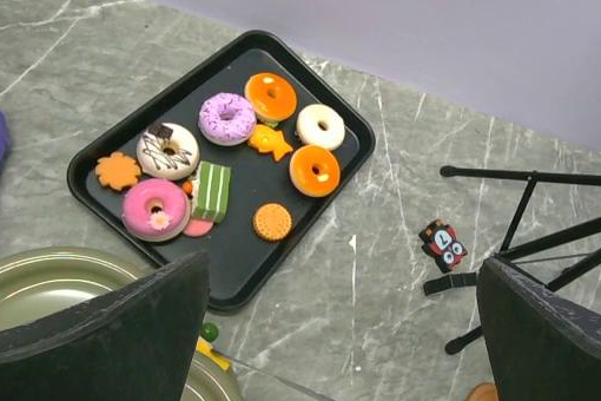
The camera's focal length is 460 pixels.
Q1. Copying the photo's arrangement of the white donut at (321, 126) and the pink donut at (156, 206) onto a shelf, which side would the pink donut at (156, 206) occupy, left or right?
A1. left

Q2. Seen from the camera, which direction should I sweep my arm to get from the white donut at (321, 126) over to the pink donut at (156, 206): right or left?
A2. left

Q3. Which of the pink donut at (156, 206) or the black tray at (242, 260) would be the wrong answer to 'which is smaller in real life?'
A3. the black tray

